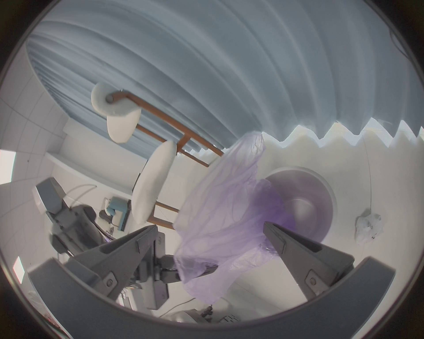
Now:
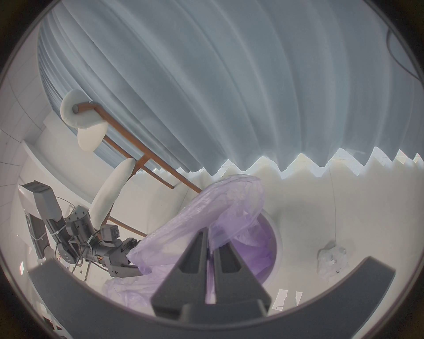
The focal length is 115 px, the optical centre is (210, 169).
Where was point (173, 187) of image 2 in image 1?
[208, 165]
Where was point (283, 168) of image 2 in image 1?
[321, 136]
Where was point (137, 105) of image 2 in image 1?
[166, 88]
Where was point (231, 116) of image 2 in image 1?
[268, 87]
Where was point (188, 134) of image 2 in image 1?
[224, 109]
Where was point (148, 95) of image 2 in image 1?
[179, 75]
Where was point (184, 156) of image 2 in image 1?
[219, 133]
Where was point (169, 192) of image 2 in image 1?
[205, 171]
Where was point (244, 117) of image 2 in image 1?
[280, 87]
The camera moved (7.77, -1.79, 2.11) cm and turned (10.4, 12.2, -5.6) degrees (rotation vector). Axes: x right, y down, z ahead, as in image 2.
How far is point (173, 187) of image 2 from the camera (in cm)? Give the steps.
Match in image 1: (208, 165)
Lens distortion: small
Corrected for the turn = (208, 165) rotated by (-10.4, -12.2, 5.6) degrees = (182, 185)
Disparity in x = 182 − 173 = 9 px, too small to triangulate
Depth ≈ 88.8 cm
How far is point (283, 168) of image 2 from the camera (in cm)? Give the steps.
Match in image 1: (321, 136)
Lens distortion: too large to triangulate
Depth ≈ 45.7 cm
